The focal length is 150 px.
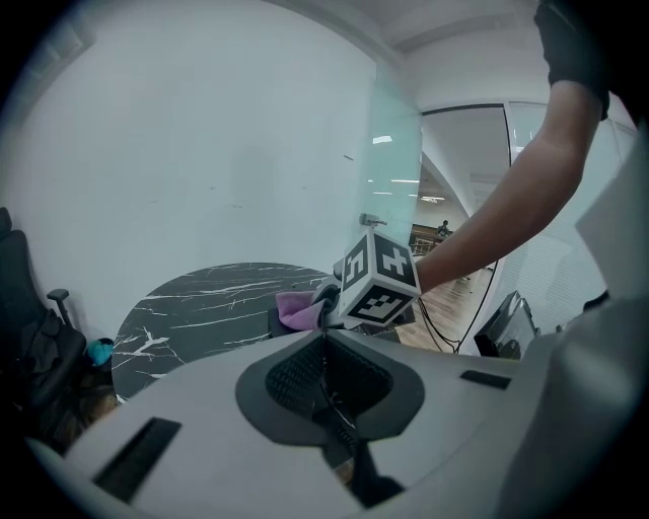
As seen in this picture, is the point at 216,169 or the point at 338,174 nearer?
the point at 216,169

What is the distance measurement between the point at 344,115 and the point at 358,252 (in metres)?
1.151

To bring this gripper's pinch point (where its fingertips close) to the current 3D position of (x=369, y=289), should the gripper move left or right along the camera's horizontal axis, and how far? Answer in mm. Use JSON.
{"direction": "right", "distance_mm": 33}

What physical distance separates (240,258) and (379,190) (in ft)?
3.656

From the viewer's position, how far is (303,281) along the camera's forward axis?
2.104 feet

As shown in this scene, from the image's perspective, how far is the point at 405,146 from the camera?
1169mm

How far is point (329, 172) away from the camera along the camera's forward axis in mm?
879

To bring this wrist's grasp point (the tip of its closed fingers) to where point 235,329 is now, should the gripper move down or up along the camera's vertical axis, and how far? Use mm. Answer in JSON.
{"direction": "down", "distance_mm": 125}

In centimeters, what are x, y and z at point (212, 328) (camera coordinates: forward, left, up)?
(30.3, 26.9, -17.6)

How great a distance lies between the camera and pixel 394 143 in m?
1.093

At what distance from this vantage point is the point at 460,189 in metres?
2.973

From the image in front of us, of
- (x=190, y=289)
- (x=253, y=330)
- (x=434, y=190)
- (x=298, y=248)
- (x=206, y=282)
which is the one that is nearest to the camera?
(x=253, y=330)

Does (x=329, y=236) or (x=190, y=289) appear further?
(x=329, y=236)

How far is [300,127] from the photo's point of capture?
705 mm

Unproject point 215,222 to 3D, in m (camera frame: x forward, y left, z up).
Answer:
(0.628, 0.511, 0.162)

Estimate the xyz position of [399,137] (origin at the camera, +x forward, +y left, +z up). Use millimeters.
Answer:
(1100, -685, 1088)

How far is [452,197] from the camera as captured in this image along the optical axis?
3172mm

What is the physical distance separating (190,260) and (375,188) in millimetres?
1293

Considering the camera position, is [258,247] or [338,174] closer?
[258,247]

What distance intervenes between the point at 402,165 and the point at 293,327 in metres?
1.575

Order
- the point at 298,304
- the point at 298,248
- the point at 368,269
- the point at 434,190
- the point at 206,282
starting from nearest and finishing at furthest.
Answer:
the point at 368,269 → the point at 298,304 → the point at 206,282 → the point at 298,248 → the point at 434,190

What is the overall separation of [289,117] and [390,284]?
3.215ft

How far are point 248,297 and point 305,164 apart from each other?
2.454 feet

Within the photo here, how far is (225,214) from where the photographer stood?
2.116ft

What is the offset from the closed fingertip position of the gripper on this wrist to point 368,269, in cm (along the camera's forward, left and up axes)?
(2.5, -3.3, 4.2)

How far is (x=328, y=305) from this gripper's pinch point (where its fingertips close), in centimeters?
12.9

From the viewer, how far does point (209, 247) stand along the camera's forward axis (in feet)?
2.087
